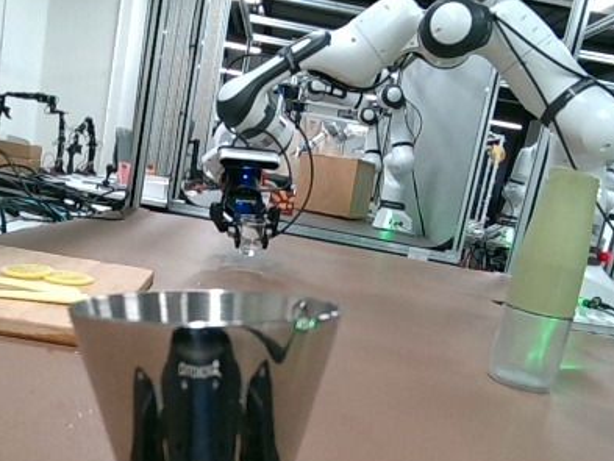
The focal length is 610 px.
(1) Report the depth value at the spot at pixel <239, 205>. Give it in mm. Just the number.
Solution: 1075
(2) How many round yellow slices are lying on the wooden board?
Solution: Two slices
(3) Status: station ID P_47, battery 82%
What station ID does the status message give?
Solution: P_47
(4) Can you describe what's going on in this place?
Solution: A white robot arm reaches over a brown table, with its black gripper around a small clear object. A shiny metal cup stands in the foreground, with a wooden board holding yellow slices on the left and a pale green and clear bottle on the right. More robot arms, cables and a cardboard box can be seen in the background.
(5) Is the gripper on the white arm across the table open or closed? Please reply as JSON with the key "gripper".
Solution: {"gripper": "closed"}
